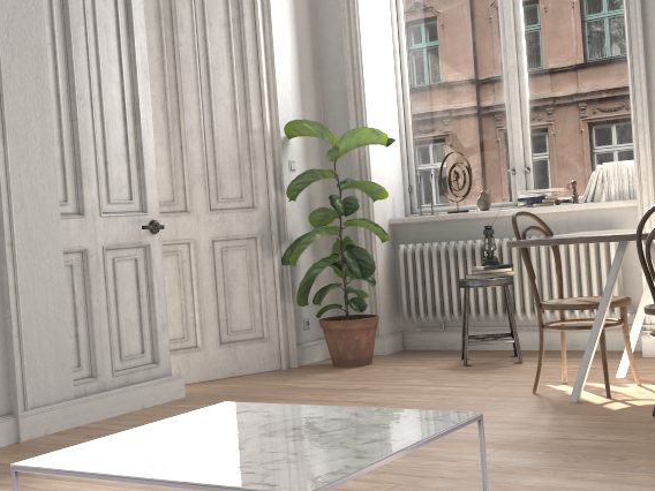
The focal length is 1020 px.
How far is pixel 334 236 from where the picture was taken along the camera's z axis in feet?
23.9

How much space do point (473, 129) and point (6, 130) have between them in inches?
139

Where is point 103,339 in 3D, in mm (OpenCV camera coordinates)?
(-1187, 497, 5356)

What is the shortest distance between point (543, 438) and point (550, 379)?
1.48 m

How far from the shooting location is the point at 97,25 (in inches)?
215

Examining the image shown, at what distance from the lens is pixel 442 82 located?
735 centimetres

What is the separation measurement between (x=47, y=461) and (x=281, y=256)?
4.38 meters

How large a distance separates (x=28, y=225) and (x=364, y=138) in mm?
2457

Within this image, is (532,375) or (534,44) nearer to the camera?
(532,375)

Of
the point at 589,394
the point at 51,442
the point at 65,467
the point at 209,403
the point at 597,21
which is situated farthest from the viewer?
the point at 597,21

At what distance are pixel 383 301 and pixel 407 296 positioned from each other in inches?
6.8

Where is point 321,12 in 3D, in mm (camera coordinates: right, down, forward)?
(-47, -1654, 7255)

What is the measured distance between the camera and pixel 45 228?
503cm

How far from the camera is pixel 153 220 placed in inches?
226

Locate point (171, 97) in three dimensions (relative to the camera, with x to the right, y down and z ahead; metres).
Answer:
(-0.98, -0.92, 6.34)

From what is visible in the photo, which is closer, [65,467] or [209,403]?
[65,467]

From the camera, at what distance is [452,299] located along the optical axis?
6.94m

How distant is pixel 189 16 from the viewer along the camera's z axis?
6.41 metres

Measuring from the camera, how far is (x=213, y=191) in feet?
21.3

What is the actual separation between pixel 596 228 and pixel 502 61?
1368 mm

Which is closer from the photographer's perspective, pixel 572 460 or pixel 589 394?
pixel 572 460

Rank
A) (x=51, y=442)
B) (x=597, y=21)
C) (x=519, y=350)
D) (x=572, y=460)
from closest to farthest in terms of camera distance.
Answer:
(x=572, y=460)
(x=51, y=442)
(x=519, y=350)
(x=597, y=21)

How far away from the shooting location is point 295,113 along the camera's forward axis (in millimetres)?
7016
